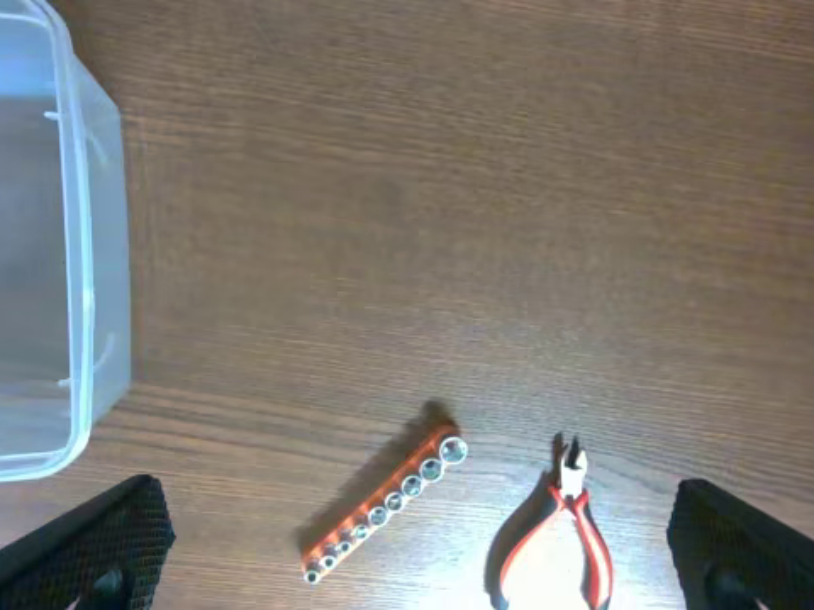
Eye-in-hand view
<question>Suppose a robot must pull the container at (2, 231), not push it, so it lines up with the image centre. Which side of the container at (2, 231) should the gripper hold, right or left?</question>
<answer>Right.</answer>
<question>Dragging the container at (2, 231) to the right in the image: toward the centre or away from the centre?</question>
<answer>Toward the centre.</answer>
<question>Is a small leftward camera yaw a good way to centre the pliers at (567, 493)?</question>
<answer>No.</answer>
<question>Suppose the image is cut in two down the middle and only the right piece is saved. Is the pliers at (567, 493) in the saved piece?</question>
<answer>Yes.</answer>
